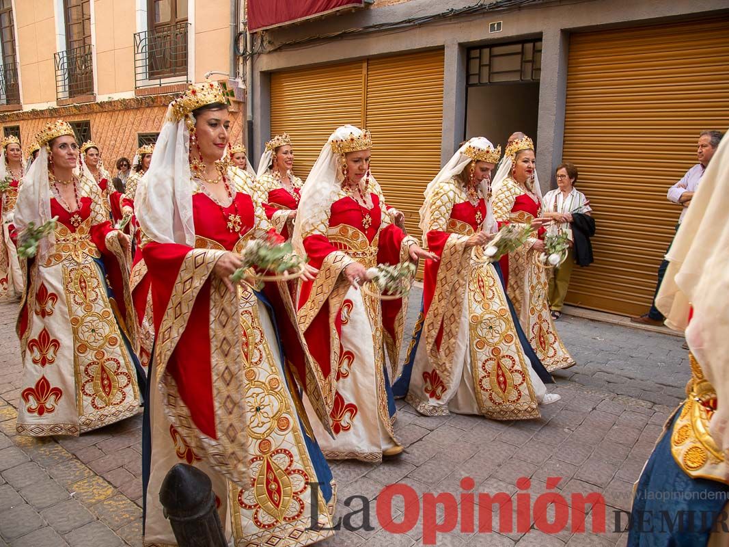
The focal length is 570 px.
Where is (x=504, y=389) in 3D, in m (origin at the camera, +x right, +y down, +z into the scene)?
(1.06, 0.88, 4.33)

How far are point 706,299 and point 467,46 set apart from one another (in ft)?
25.8

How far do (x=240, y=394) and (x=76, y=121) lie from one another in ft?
53.0

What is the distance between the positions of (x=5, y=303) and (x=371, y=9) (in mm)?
7248

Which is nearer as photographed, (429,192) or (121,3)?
(429,192)

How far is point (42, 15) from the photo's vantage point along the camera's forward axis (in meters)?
16.7

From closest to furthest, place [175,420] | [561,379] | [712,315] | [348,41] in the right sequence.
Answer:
1. [712,315]
2. [175,420]
3. [561,379]
4. [348,41]

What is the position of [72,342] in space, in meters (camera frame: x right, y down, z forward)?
(-2.16, 0.51, 4.30)

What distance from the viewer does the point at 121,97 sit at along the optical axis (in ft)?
46.9

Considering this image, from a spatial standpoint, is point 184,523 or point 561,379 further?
point 561,379

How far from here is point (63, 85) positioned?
16649 mm

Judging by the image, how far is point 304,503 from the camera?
2.80m

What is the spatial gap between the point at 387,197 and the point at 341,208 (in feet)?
20.8

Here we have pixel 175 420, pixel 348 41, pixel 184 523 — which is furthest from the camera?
pixel 348 41

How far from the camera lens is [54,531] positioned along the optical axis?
3.08 metres

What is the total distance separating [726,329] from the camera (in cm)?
139

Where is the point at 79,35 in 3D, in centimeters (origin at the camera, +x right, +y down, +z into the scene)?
(-787, -656, 1603)

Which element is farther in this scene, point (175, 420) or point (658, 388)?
point (658, 388)

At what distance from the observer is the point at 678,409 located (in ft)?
6.21

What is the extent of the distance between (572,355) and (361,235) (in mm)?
3297

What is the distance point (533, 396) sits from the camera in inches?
169

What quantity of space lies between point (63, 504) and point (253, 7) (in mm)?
9953

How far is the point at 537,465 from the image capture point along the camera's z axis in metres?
3.72
